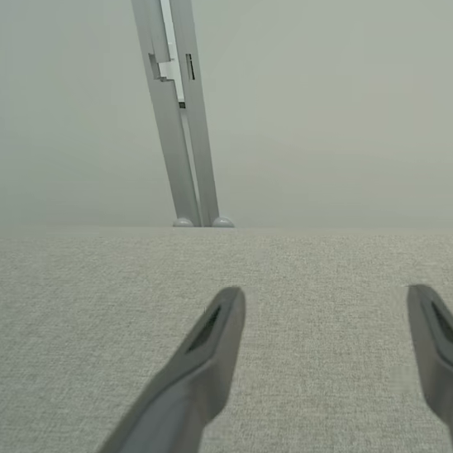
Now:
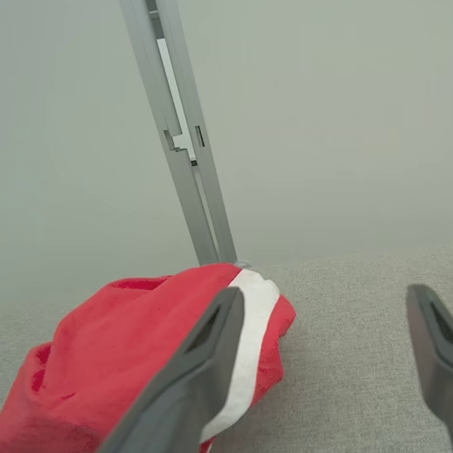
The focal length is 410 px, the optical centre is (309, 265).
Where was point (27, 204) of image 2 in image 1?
out of view
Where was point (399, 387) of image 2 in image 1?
[385, 415]
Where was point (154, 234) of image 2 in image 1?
[128, 175]
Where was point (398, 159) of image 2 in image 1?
[413, 127]
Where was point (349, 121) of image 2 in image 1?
[364, 74]
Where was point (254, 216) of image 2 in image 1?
[242, 170]
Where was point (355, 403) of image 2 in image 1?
[324, 431]
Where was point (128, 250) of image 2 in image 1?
[98, 189]
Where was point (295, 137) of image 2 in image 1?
[300, 85]
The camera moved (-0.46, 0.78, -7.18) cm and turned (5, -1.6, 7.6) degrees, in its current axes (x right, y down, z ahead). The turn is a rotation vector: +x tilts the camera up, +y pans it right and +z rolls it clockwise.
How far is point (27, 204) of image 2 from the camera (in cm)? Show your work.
Match in image 1: out of view, so can't triangulate
Depth ≈ 75.5 cm
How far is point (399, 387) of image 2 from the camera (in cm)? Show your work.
Match in image 1: (385, 415)
Lens distortion: small
Corrected for the turn = (385, 415) rotated by (-5, 1.6, -7.6) degrees = (422, 445)
Shift in y = 445 - 387 = 58 px
Pixels from centre = 445 - 265 = 180 px
Depth = (focal length × move down - pixels from centre × move ahead) / shift = (410 × 0.78 - 180 × (-7.18)) / 58 = (319.8 - (-1292.4)) / 58 = 1612.2 / 58 = 27.8 cm
